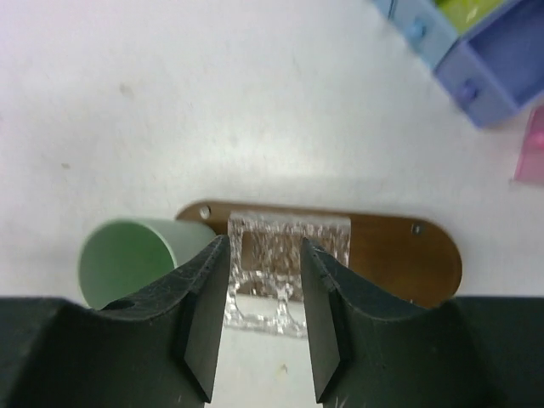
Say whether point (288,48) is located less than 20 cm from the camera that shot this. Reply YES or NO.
NO
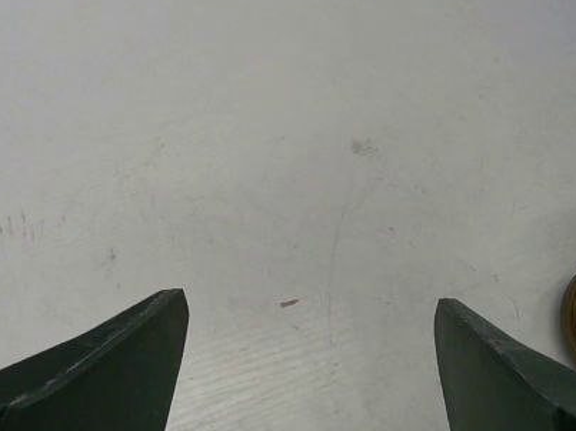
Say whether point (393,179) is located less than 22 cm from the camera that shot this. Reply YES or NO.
NO
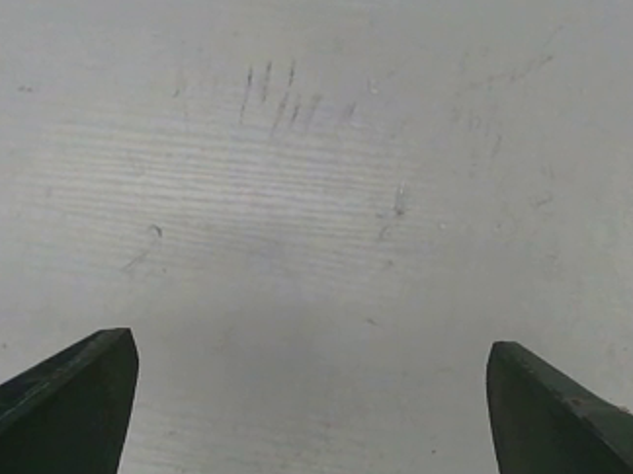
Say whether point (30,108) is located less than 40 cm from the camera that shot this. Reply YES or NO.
YES
